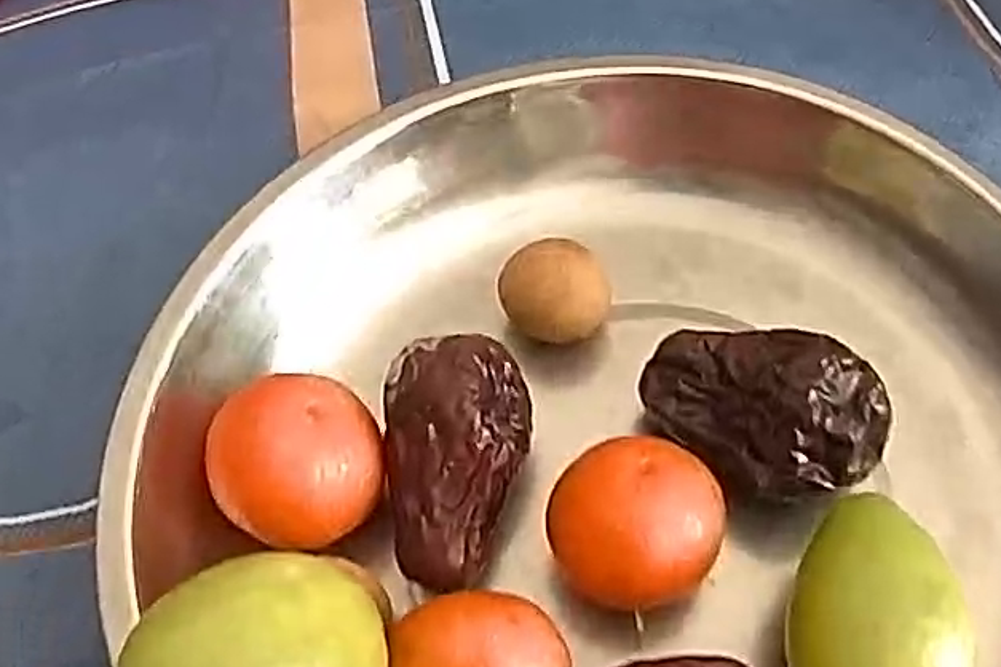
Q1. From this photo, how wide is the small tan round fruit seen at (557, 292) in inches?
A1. I'd put it at 1.1 inches.

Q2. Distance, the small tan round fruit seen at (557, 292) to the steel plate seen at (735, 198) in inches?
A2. Just about 2.5 inches.

